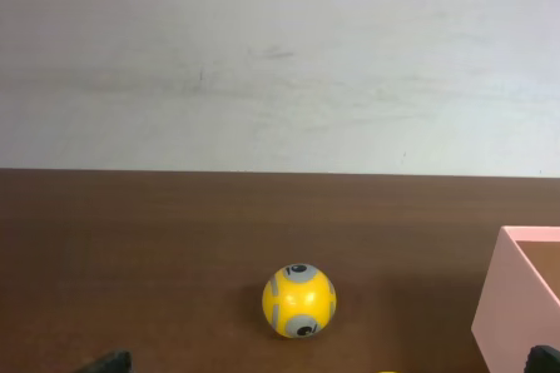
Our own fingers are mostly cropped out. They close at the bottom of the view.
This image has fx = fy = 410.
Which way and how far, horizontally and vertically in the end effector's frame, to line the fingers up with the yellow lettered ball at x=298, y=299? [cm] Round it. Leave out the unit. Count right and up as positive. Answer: [-3, -11]
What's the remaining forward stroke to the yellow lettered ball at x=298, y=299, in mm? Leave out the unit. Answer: 179
